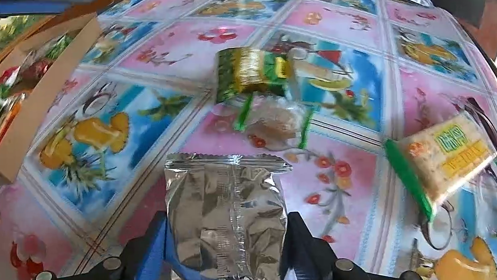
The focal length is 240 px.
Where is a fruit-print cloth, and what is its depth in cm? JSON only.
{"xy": [403, 61], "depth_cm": 21.1}
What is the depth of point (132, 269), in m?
0.073
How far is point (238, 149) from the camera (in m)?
0.161
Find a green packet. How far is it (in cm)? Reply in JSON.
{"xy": [244, 69], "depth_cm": 17.1}
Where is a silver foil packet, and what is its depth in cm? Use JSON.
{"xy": [226, 203], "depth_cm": 11.0}
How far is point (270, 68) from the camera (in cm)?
17.6
